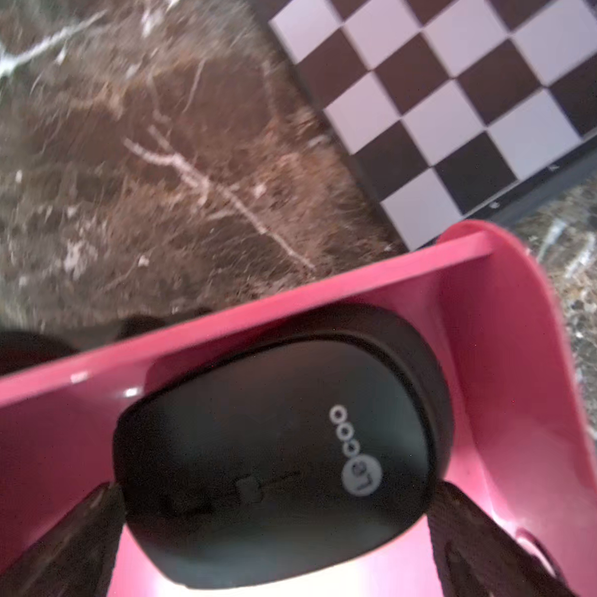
> How far should I advance the hand so its fingertips are level with the chessboard at (477, 100)?
119 millimetres.
> The black mouse at (281, 461) within 10 millimetres of the fingers' ends?
No.
> Relative to the gripper, is the chessboard at (477, 100) on the left?
No.
> What's the image-vertical offset of the chessboard at (477, 100) from the gripper's line in the wrist camera?
99 millimetres up.
